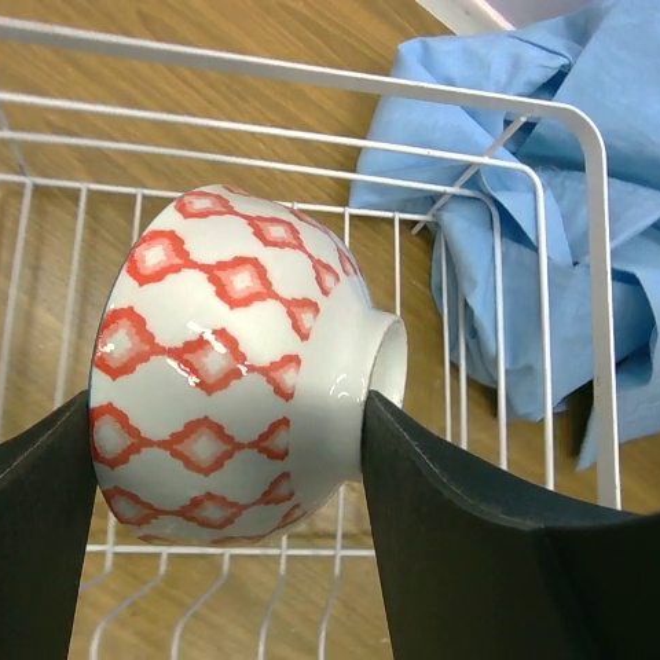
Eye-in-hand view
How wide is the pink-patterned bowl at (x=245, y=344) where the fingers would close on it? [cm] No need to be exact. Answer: 7
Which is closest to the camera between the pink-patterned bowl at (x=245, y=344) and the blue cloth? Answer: pink-patterned bowl
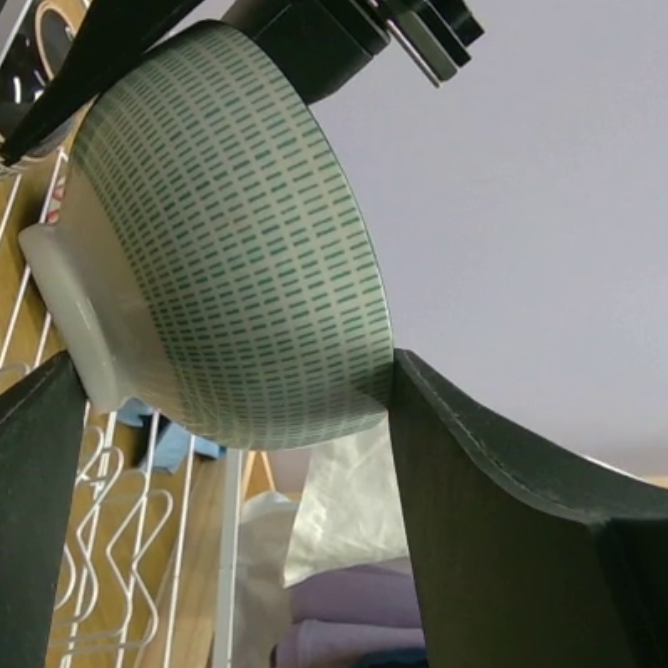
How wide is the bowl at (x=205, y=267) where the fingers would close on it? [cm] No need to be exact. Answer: 7
